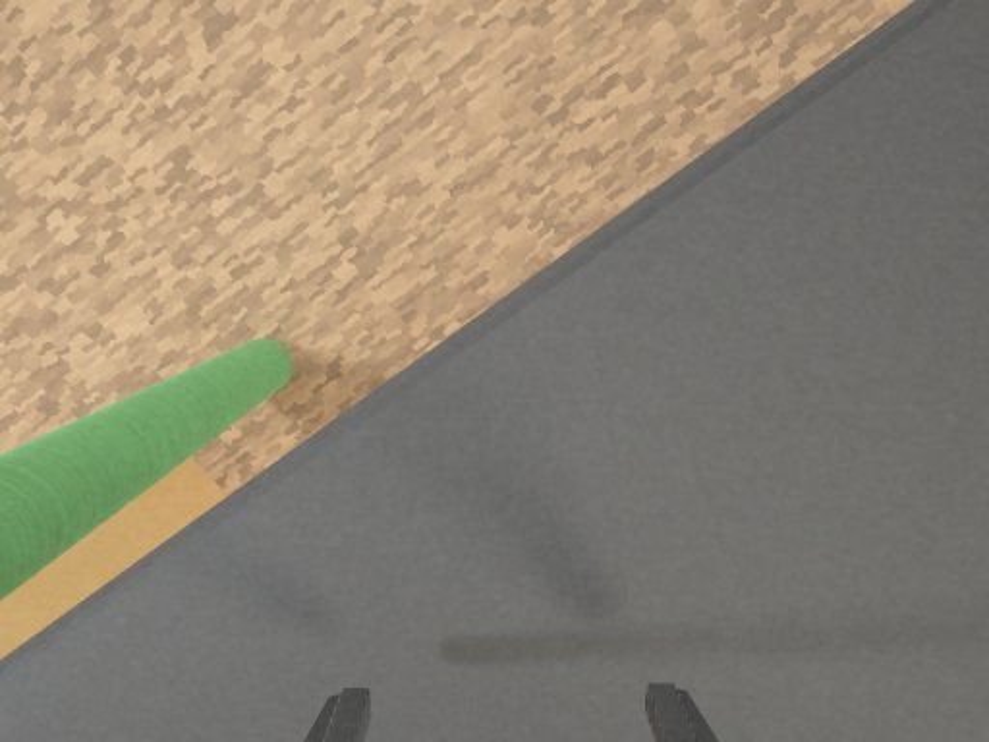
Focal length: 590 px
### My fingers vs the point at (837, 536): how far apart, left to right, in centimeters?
8.5 right

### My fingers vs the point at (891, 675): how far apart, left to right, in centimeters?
10.5 right

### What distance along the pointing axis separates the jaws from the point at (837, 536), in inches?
0.7

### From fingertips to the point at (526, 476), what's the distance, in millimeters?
52

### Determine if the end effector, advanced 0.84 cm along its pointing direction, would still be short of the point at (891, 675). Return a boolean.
True

